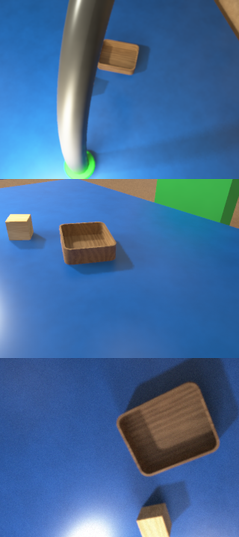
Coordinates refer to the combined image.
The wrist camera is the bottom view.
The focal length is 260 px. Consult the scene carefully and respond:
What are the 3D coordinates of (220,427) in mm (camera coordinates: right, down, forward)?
(160, -32, 399)

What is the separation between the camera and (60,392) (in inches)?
18.06

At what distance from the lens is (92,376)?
0.436m

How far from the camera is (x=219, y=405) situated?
39.2 centimetres

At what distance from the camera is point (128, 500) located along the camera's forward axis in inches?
18.98

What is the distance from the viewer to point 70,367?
1.449ft

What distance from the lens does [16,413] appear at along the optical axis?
493mm

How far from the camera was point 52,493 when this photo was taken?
52.4 cm

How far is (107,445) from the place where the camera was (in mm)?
462
